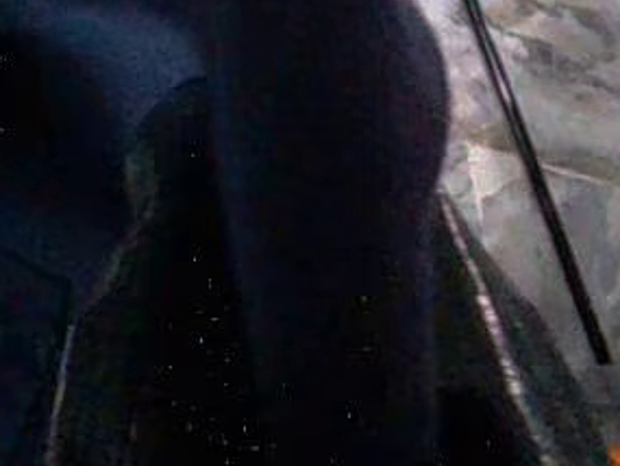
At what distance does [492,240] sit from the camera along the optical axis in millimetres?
1023

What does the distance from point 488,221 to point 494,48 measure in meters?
0.19

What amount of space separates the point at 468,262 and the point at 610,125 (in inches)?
45.75

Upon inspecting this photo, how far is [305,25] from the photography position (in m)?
0.06

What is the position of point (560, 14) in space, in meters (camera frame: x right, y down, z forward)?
(0.314, -0.277, 1.133)

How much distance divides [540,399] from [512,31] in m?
1.07

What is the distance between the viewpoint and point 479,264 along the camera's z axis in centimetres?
7.2

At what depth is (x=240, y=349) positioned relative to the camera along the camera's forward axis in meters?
0.06

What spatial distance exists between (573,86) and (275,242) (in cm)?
113.7

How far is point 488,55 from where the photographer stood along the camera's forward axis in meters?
1.01

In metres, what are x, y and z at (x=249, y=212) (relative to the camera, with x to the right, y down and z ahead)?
(-0.004, -0.001, 0.059)

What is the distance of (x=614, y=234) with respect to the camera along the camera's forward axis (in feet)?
3.77

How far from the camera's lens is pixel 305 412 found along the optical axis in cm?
6.0

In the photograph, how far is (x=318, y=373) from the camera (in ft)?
0.20

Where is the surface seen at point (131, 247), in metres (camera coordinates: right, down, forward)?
(-0.013, 0.001, 0.066)

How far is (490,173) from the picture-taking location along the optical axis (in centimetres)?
103.1
